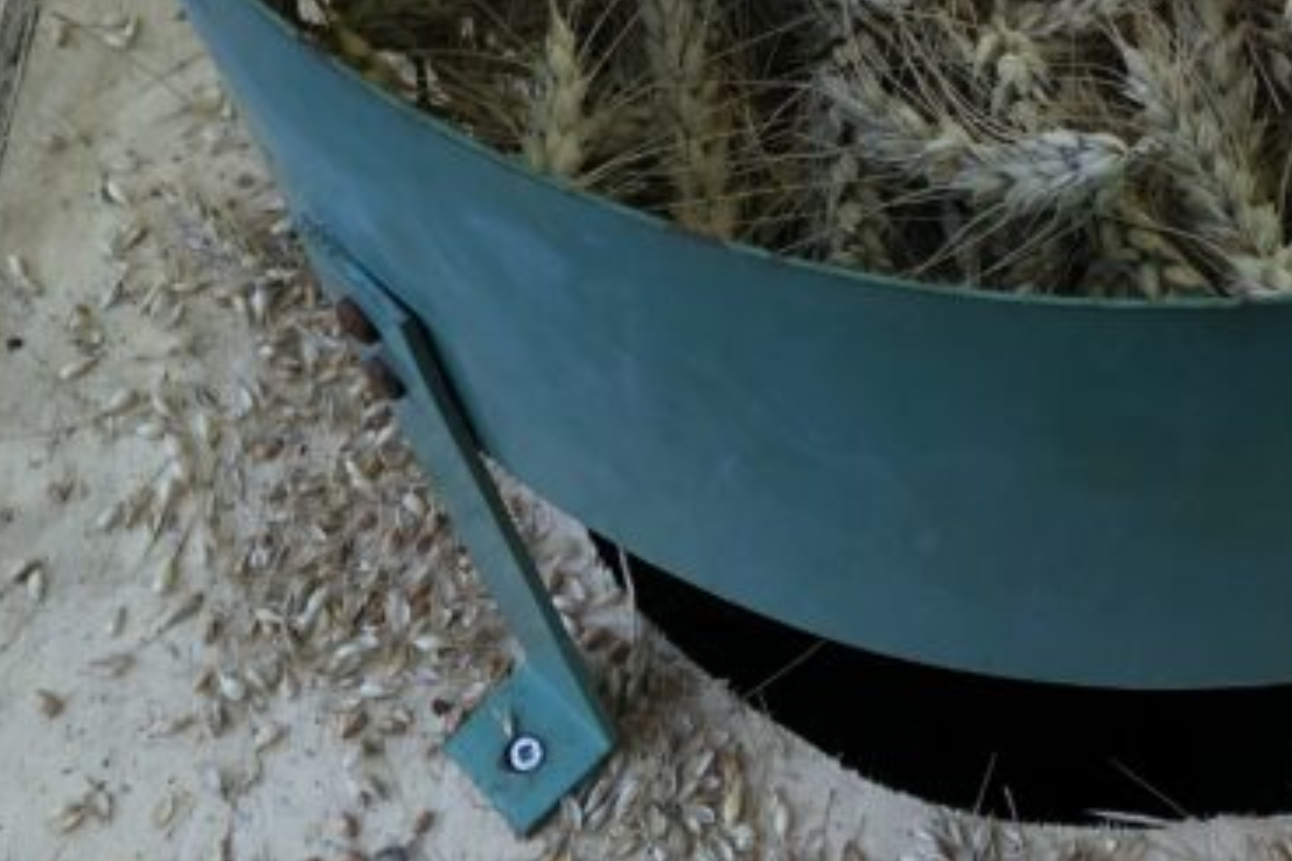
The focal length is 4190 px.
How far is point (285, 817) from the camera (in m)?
0.881
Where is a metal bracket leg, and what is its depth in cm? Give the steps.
Location: (544, 673)
Endpoints: (309, 222), (568, 796)
Size in the image = sqrt((568 - 309)**2 + (796 - 222)**2) = 630 px
Actual size ~ 13.0 cm
Distance = focal length * actual size / size in the image = 4190 * 13.0 / 630 = 86.5 cm
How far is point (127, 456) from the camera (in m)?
0.933
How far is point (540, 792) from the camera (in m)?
0.877
